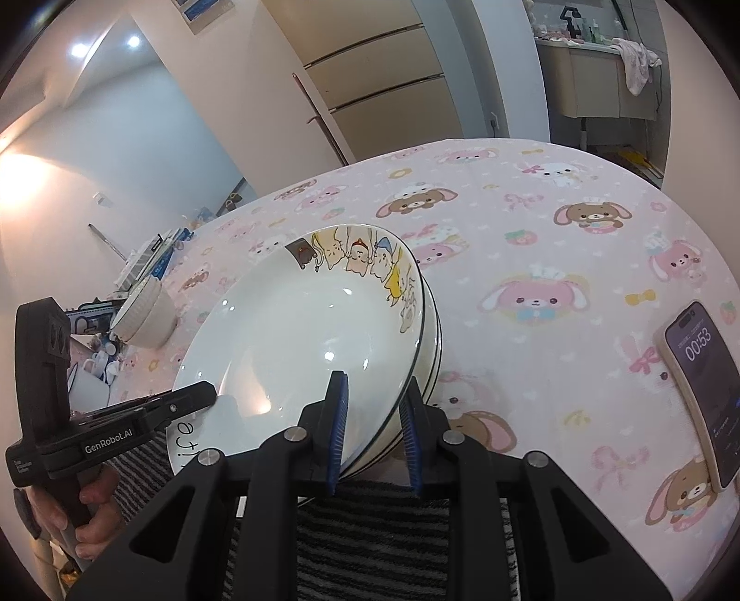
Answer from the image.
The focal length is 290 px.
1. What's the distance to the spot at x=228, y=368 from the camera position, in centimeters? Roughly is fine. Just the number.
20
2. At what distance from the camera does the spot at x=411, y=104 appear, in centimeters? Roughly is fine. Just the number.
96
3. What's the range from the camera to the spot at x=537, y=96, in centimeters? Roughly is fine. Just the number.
86
